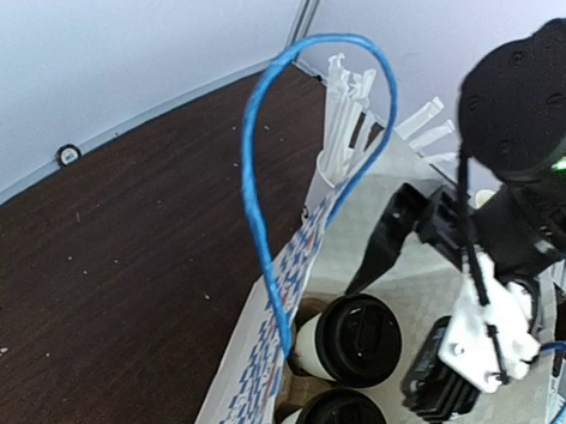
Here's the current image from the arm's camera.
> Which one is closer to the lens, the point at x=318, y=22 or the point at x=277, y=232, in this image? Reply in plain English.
The point at x=277, y=232.
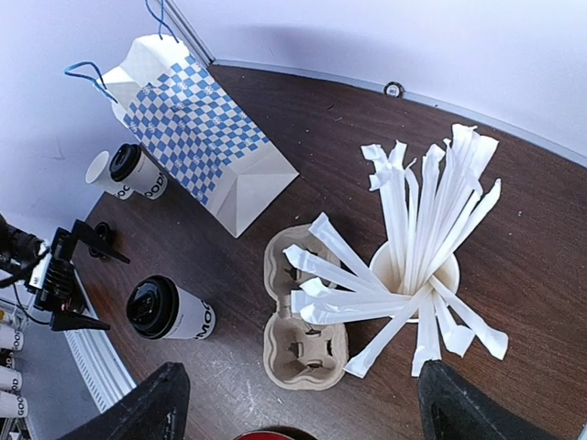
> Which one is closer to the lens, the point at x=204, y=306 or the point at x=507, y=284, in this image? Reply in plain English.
The point at x=507, y=284.
